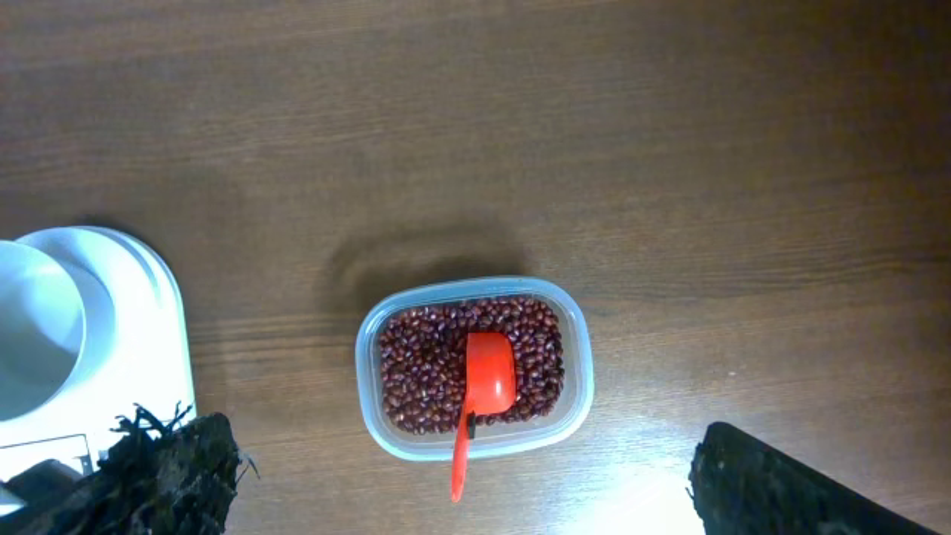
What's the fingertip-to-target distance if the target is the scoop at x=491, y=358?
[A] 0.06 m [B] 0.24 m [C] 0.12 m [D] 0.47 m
B
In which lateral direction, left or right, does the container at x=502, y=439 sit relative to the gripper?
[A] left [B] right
B
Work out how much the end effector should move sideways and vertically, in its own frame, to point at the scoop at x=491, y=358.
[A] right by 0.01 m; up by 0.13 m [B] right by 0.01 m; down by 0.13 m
B
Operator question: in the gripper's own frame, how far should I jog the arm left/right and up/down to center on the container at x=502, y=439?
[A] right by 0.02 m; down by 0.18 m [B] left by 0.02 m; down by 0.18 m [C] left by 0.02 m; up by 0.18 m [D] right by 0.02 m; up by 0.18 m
A
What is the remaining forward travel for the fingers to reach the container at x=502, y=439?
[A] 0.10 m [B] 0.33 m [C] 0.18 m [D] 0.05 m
C
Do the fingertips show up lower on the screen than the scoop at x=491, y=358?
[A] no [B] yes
B
